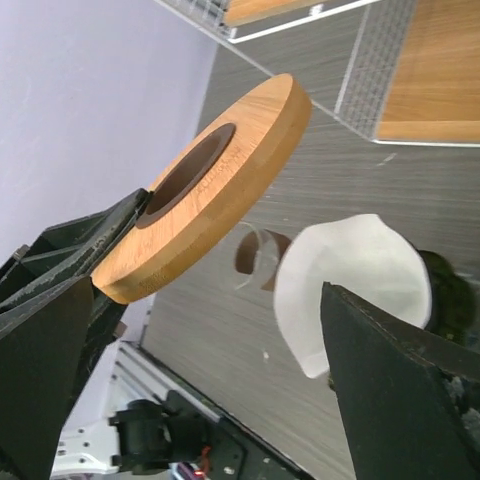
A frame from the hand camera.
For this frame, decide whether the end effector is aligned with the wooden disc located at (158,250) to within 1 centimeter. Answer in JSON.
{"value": false}
